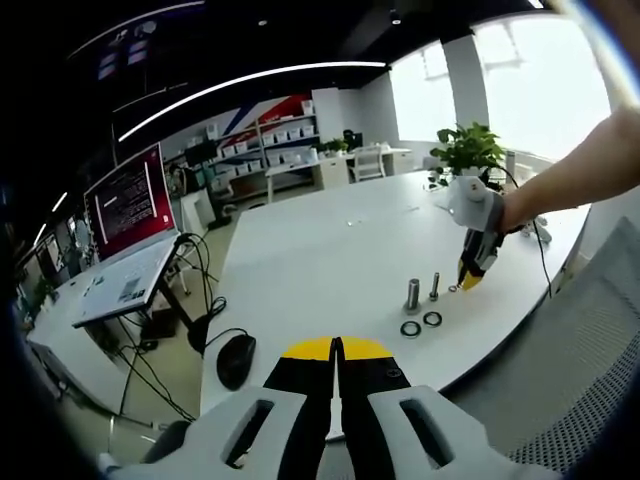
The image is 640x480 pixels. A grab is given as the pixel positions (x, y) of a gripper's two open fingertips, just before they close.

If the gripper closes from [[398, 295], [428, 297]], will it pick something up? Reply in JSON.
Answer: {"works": true}

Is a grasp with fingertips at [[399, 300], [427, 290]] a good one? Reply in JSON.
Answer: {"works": true}

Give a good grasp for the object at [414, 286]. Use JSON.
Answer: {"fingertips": [[402, 294], [424, 296]]}

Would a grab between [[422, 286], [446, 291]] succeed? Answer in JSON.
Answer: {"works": true}

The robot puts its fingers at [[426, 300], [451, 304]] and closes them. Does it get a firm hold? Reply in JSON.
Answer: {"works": false, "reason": "misses"}

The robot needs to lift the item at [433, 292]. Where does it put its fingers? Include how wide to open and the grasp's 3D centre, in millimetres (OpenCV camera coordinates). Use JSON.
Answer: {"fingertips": [[423, 284], [446, 288]], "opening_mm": 47, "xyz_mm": [191, 82, 359]}

